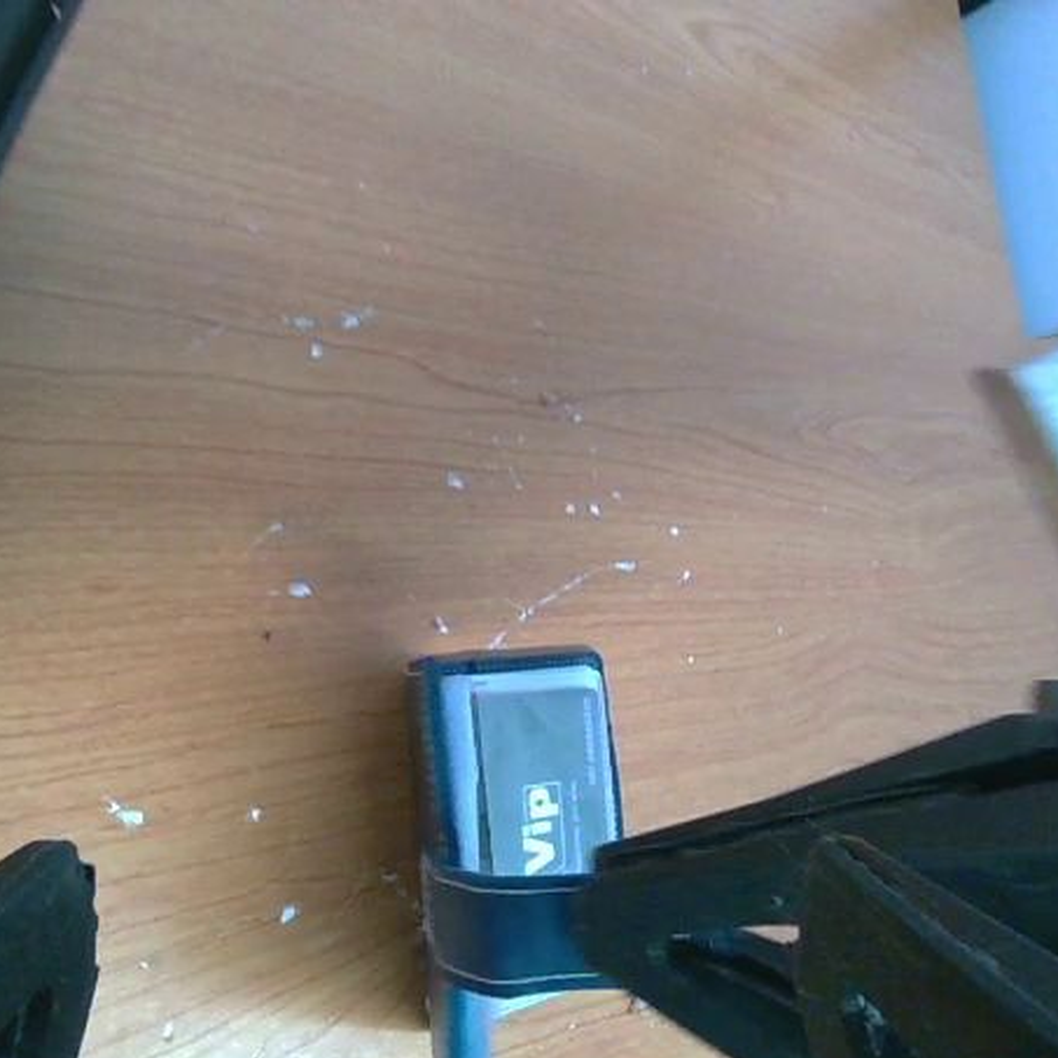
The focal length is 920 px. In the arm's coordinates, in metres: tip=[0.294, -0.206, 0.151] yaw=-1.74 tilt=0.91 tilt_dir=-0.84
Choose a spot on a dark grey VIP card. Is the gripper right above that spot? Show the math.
Dark grey VIP card: pixel (540, 741)
Spot straight below the gripper: (46, 836)
Error right in the image: about 0.124 m
Error up in the image: about 0.024 m
Image right, in the arm's axes = (cos(yaw), sin(yaw)) = (cos(-1.74), sin(-1.74)) = (-0.168, -0.986)
Image up, in the arm's axes = (-sin(yaw), cos(yaw)) = (0.986, -0.168)
Move = error right * image right + error up * image up = 0.124 * (-0.168, -0.986) + 0.024 * (0.986, -0.168) = (0.003, -0.126) m
Target = tip + move = (0.294, -0.206) + (0.003, -0.126) = (0.297, -0.332) m
Length of the move = sqrt(0.003^2 + (-0.126)^2) = 0.126 m
Lined up (within 0.02 m)? 0.126 >= 0.02, so no
